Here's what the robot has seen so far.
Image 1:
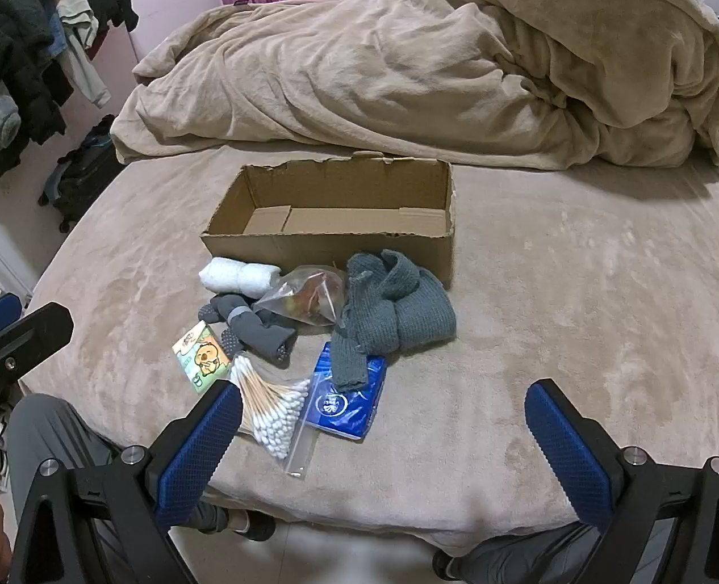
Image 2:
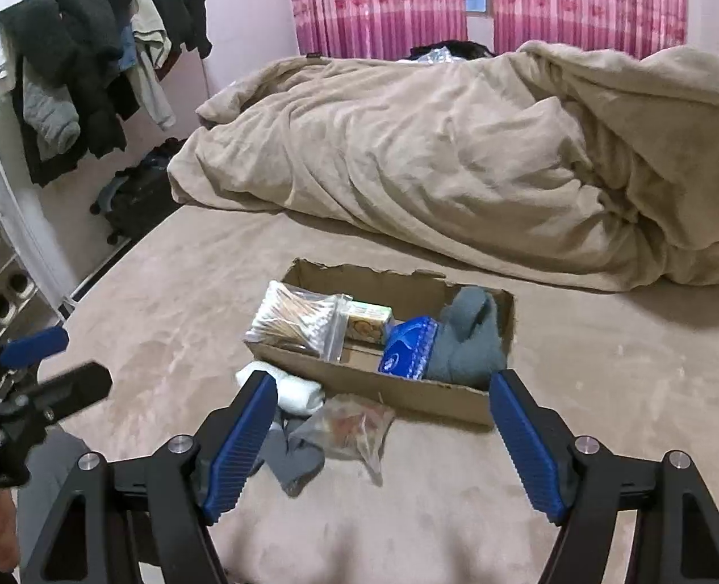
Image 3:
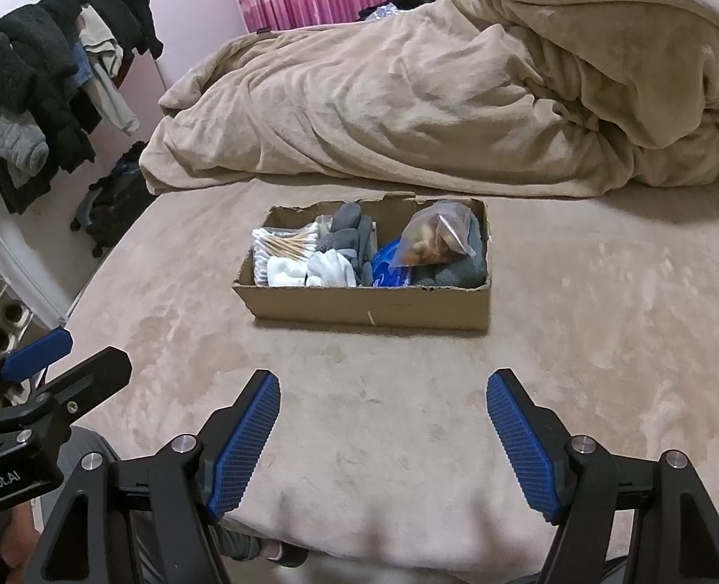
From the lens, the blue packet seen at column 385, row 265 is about 35 centimeters away.
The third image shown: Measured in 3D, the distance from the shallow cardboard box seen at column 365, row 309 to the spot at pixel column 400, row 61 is 38 centimeters.
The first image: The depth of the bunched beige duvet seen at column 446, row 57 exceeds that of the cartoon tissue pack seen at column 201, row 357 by 7 centimeters.
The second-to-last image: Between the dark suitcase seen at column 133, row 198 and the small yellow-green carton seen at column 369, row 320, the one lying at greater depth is the dark suitcase.
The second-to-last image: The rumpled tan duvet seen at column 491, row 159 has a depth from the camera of 39 centimeters.
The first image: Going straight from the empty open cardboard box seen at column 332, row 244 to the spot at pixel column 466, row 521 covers 26 centimeters.
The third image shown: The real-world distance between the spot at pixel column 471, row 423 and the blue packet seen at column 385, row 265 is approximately 17 centimeters.
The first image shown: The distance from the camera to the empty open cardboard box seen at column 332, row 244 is 31 centimeters.
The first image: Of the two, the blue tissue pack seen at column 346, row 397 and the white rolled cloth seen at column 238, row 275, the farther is the white rolled cloth.
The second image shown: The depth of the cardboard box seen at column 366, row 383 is 30 centimeters.
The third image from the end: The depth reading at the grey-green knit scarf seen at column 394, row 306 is 29 centimeters.
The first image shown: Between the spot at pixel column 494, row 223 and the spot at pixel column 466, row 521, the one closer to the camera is the spot at pixel column 466, row 521.
